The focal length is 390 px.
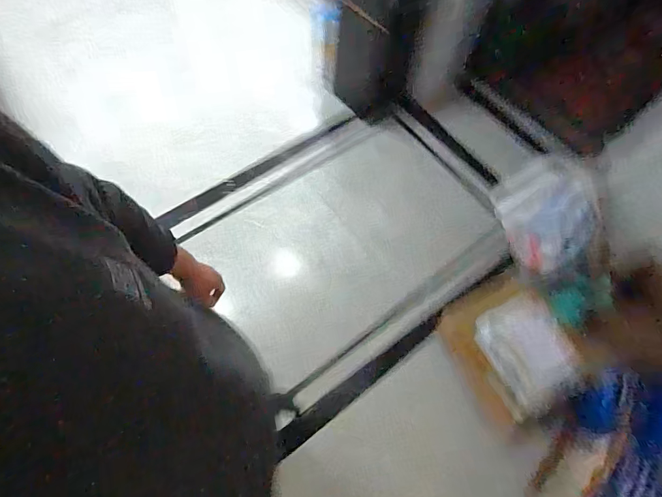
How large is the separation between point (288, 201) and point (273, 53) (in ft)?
2.71

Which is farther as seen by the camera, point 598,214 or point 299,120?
point 299,120

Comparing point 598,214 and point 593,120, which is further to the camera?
point 593,120

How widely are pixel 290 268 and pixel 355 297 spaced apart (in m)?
0.37

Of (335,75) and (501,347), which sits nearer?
(501,347)

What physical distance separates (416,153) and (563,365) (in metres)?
1.17

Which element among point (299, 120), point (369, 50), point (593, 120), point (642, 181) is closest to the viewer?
point (642, 181)

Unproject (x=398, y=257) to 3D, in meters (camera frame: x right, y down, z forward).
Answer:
(0.330, 0.047, 1.904)

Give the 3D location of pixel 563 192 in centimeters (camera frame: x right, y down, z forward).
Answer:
(91.5, -21.9, 154.8)

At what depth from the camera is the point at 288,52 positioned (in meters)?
2.07

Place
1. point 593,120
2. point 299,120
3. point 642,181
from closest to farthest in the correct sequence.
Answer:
point 642,181, point 593,120, point 299,120

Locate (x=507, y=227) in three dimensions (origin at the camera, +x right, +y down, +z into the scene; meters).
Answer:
(0.751, -0.090, 1.668)

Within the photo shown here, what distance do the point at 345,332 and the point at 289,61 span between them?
57.23 inches

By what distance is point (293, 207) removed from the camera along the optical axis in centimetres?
194.0

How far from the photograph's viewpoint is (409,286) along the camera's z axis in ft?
5.94

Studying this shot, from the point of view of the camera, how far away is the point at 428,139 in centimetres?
199.5

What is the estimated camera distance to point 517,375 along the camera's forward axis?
4.672 ft

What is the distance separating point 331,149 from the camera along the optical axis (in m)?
2.05

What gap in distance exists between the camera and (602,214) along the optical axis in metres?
1.50

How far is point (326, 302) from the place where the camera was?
1.85 metres

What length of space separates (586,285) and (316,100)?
5.167 feet

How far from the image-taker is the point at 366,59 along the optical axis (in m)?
2.00

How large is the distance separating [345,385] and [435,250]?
774 millimetres
